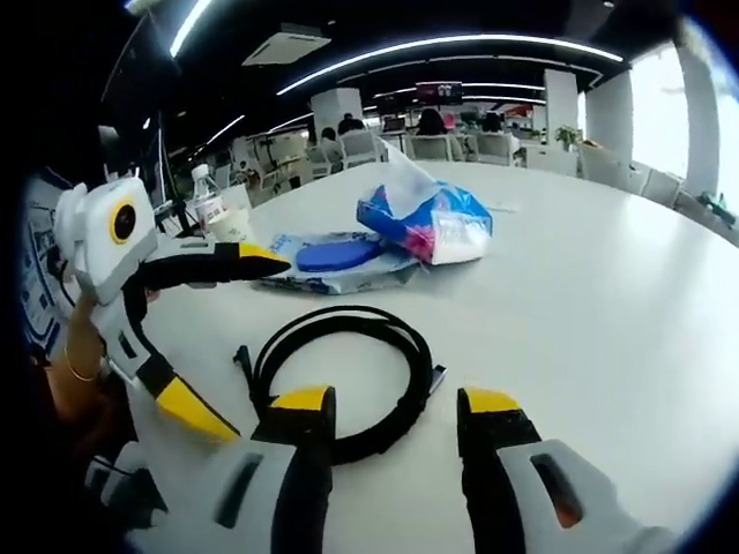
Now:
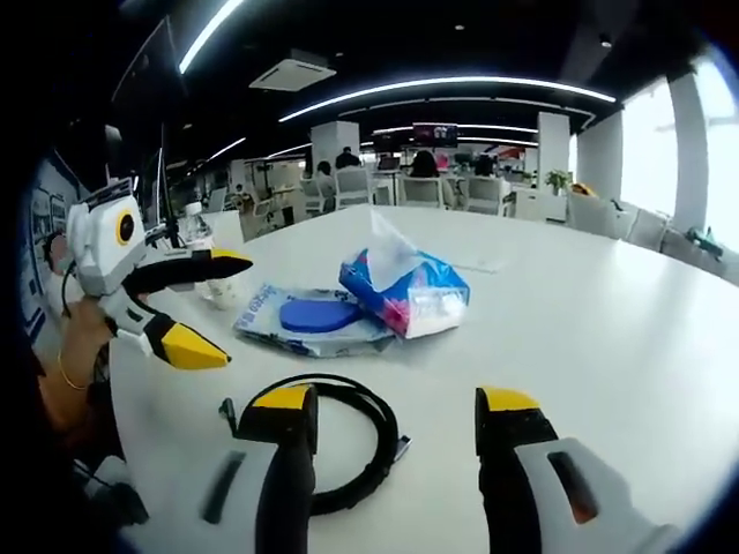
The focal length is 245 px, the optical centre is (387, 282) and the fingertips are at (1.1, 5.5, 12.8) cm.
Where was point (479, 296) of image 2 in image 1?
[500, 231]
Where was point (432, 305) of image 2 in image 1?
[456, 230]
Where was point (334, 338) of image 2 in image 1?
[355, 272]
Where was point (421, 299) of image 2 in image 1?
[446, 222]
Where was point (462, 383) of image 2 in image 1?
[489, 315]
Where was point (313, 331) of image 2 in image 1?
[332, 269]
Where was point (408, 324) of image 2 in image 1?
[433, 248]
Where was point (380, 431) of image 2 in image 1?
[412, 363]
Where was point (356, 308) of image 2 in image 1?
[375, 245]
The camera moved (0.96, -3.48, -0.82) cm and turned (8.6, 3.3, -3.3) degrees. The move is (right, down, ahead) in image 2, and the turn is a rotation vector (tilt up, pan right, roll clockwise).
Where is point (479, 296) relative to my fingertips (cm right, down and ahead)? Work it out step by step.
Match in image 1: (500, 231)
Lens distortion: too large to triangulate
Depth by eye: about 35.0 cm
Right of the camera: about 13.8 cm
Down from the camera: about 2.1 cm
Offset = (right, down, depth) - fingertips = (13.8, 2.1, 35.0) - (1.1, 5.5, 12.8) = (12.7, -3.4, 22.2) cm
Is that point where the fingertips would close? no
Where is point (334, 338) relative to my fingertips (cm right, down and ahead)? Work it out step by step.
Match in image 1: (355, 272)
Lens distortion: too large to triangulate
Depth by eye: about 24.6 cm
Right of the camera: about -5.6 cm
Down from the camera: about 5.9 cm
Offset = (right, down, depth) - fingertips = (-5.6, 5.9, 24.6) - (1.1, 5.5, 12.8) = (-6.7, 0.4, 11.8) cm
Is that point where the fingertips would close? no
